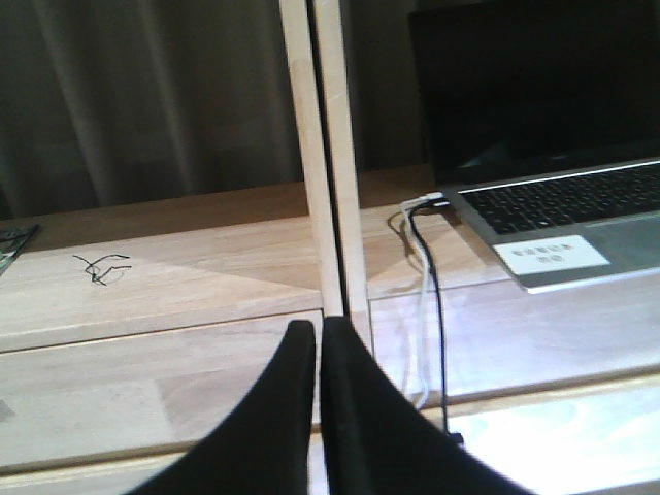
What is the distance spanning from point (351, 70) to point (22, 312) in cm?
52.4

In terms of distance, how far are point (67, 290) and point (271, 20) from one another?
1.475ft

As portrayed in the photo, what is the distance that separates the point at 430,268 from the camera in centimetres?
47.5

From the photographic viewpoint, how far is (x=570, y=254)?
1.491 ft

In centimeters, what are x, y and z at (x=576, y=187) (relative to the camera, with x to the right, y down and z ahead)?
(29.0, -4.5, 57.6)

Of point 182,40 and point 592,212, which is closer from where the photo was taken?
point 592,212

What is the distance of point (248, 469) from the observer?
0.208 feet

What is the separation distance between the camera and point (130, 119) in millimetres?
765

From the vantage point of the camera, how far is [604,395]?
55.1 centimetres

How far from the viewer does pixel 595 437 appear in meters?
0.573

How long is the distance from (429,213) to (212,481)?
55.1 centimetres

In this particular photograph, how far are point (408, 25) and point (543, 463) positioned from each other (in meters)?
0.536

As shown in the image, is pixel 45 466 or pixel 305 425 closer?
pixel 305 425

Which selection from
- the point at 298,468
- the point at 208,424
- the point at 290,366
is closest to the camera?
the point at 298,468

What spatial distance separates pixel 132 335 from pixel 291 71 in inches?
10.87

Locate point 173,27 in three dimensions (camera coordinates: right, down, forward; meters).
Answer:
(-0.201, -0.279, 0.719)

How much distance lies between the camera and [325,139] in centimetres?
42.2

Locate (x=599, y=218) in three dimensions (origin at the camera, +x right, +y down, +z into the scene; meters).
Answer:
(0.277, -0.009, 0.508)

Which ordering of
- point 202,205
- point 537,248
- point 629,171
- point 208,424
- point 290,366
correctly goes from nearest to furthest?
point 290,366 < point 537,248 < point 208,424 < point 629,171 < point 202,205

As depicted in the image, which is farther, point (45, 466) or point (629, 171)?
point (629, 171)

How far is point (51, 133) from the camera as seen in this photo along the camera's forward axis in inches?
30.25

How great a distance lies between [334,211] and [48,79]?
532 mm

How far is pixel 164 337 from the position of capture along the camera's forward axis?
1.540ft
